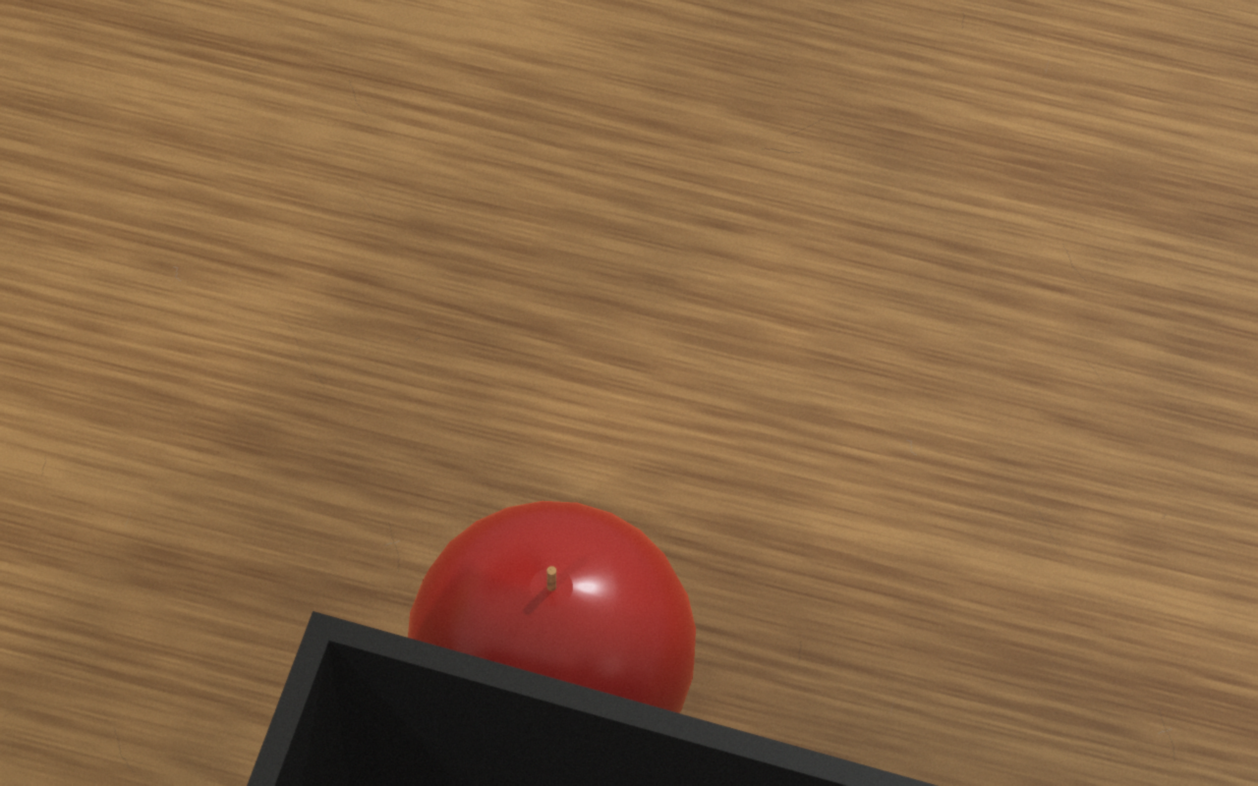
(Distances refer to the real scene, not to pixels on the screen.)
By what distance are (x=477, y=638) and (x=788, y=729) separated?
11.2cm

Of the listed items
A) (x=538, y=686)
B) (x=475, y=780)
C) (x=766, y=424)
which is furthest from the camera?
(x=766, y=424)

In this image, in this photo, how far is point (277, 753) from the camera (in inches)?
33.34

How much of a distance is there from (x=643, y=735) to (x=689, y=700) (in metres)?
0.132

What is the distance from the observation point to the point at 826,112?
1.087m

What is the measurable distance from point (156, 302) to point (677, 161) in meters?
0.170

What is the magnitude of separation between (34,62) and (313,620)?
300 millimetres

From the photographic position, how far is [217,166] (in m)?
1.072

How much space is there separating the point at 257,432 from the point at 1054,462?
0.240 metres

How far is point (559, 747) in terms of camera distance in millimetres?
878

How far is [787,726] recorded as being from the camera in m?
0.983

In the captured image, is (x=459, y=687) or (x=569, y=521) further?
(x=569, y=521)

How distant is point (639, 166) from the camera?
1076 mm

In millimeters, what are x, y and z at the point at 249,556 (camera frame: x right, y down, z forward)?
(-112, 48, 1006)

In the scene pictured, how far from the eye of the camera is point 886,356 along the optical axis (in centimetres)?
104.4

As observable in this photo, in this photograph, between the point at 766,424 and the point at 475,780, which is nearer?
the point at 475,780

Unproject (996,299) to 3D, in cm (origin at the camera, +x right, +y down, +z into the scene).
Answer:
(11.4, -2.9, 105.4)

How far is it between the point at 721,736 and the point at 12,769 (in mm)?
234

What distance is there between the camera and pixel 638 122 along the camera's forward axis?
108.4 centimetres

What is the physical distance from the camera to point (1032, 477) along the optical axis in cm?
102.4

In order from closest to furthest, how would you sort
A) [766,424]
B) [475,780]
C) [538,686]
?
[538,686] → [475,780] → [766,424]

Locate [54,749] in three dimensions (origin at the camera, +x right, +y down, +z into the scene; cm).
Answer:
(-16.5, 10.2, 97.5)

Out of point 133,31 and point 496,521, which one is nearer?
point 496,521
